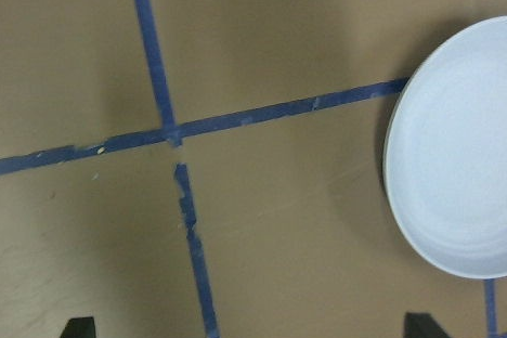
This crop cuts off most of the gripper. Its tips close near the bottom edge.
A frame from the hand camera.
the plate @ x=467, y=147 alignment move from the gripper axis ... 18.9 cm right and 3.1 cm up
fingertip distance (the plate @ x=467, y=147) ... 30.4 cm
